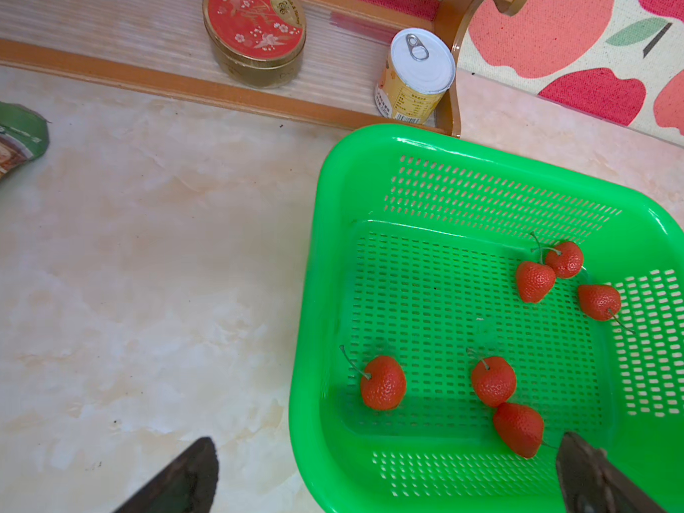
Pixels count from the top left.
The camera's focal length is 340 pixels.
### Distance the end effector must still advance to draw level with the green basket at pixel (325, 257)?
136 mm.

### From the wrist camera view, is the green basket on the gripper's left side?
Yep.

